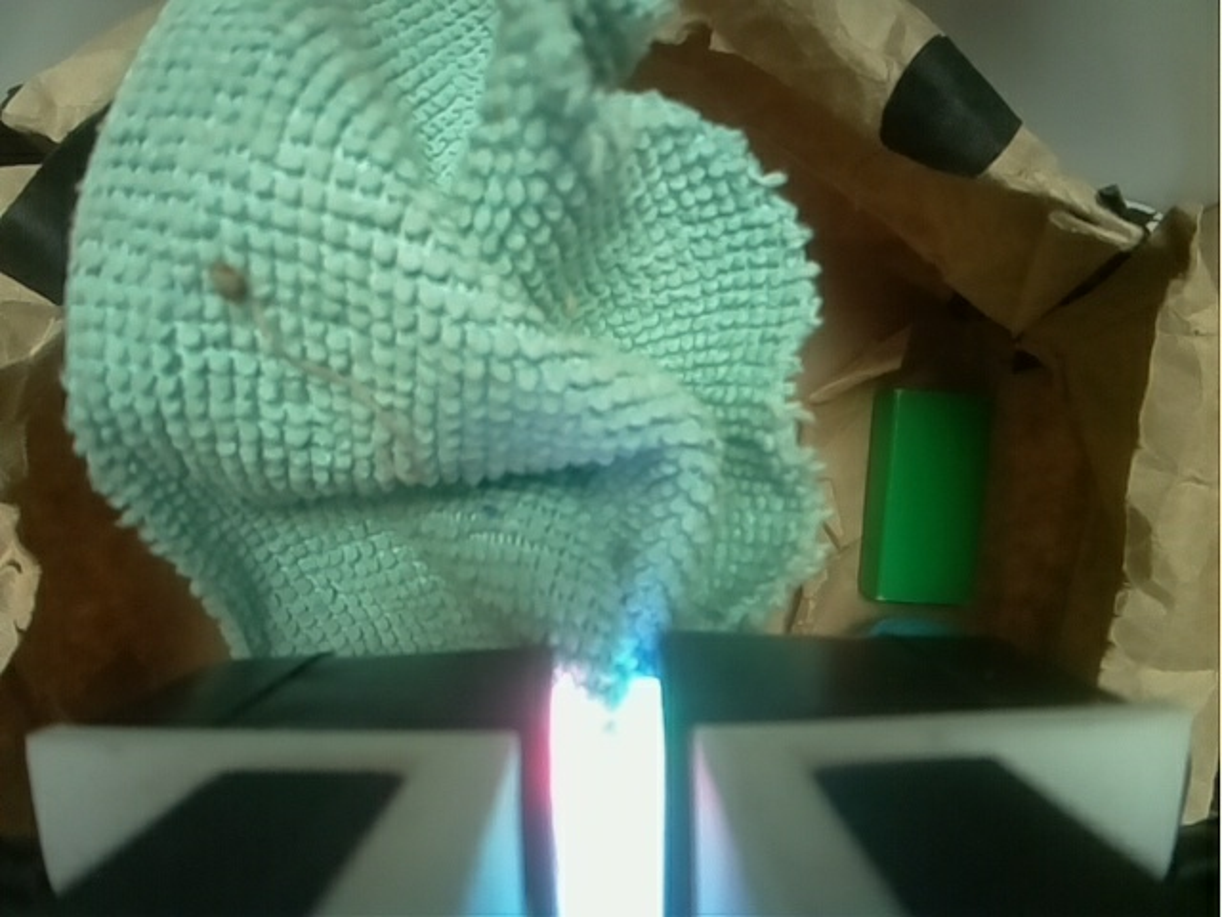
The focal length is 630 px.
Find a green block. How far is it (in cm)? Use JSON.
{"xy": [927, 493], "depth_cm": 18.1}
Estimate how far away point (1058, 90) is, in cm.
19.0
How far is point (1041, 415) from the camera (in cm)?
17.6
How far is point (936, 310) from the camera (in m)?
0.190
